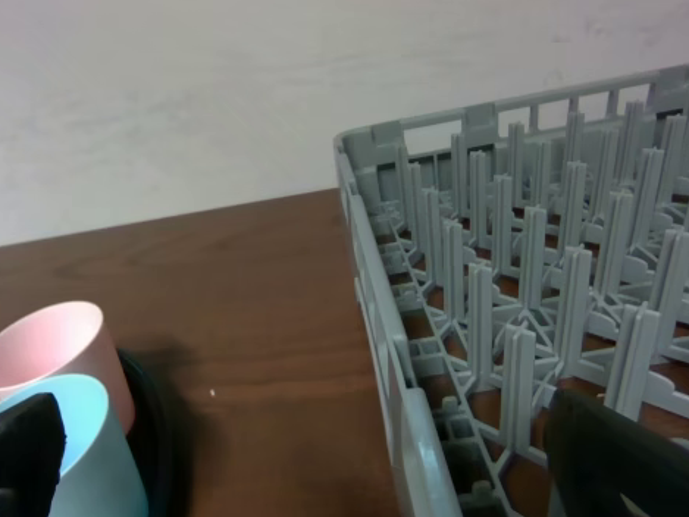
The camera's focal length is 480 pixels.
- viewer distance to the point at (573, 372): 299 millimetres
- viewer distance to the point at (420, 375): 311 millimetres
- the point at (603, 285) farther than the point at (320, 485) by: 77 millimetres
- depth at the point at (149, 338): 402 millimetres
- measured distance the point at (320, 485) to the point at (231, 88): 444 millimetres
